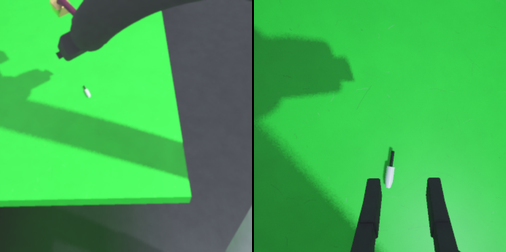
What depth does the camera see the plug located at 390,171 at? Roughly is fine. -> Around 8 inches.
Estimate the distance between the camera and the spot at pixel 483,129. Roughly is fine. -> Around 9 inches.
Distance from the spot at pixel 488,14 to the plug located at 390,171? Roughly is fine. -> Around 10 inches.
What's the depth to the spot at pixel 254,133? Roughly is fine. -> Around 8 inches.
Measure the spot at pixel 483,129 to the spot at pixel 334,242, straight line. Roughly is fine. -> Around 9 inches.
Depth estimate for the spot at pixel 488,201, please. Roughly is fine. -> Around 9 inches.
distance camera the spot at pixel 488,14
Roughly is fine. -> Around 9 inches.
